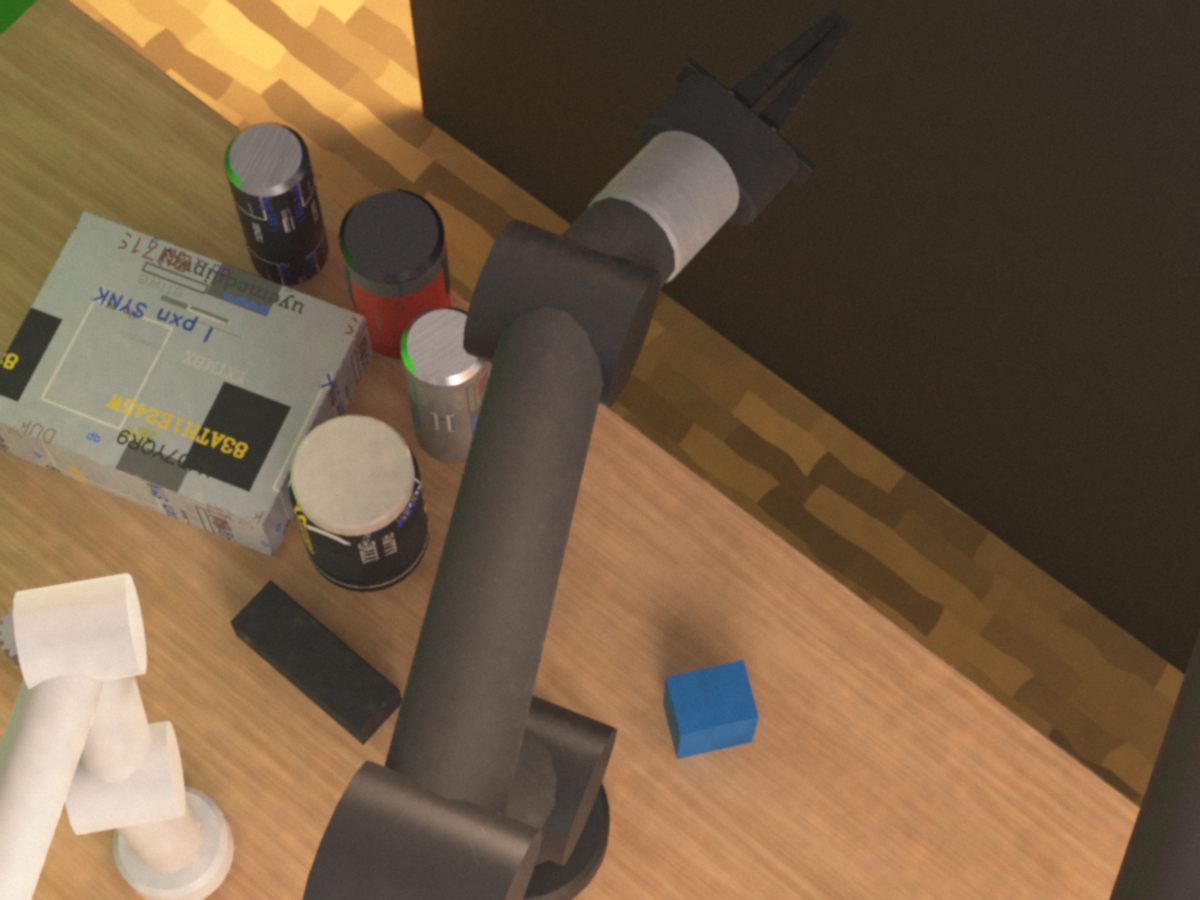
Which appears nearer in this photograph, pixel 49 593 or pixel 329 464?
pixel 49 593

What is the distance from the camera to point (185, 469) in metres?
1.454

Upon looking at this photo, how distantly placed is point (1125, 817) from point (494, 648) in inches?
19.39

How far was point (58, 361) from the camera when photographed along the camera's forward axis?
1.481m

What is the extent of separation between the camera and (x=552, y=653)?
1.473 m

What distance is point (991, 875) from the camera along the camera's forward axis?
1.422 meters

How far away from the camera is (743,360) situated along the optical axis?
2278 millimetres

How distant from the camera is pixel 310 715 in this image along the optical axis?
1.456m

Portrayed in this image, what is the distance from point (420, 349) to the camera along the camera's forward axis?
1.404 metres

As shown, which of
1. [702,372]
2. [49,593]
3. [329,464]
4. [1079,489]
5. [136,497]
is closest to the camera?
[49,593]

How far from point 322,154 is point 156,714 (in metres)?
1.016

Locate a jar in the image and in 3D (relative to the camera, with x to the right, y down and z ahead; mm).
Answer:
(359,503), at (-143, 32, 1386)

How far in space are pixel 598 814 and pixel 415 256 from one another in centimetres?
35.9

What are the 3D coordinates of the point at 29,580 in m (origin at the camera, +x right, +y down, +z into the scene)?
(-0.364, 0.083, 1.488)

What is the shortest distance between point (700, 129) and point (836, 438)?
0.887 m

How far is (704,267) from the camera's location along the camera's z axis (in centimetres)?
219.0

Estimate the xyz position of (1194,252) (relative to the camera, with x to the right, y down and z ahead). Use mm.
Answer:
(410, -136, 1608)
